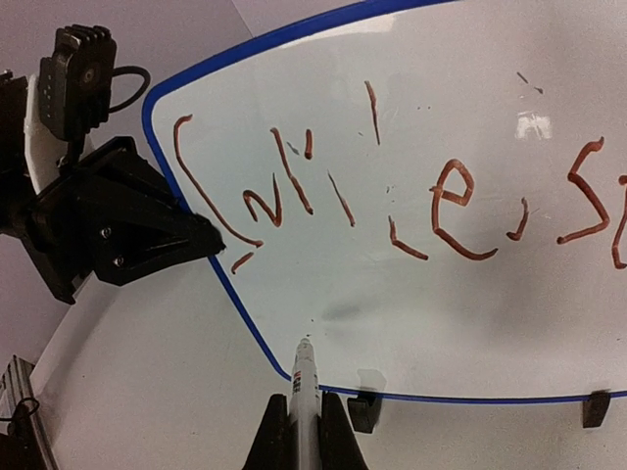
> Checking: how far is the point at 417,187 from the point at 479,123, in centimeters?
3.2cm
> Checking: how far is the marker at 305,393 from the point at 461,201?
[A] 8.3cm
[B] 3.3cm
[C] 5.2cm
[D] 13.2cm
A
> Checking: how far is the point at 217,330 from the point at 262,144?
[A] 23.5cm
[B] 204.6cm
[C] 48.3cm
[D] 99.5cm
A
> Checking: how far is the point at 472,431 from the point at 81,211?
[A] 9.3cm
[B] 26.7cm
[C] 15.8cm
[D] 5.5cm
B
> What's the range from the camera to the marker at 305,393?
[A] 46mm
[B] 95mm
B
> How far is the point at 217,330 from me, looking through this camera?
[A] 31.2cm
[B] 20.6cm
A
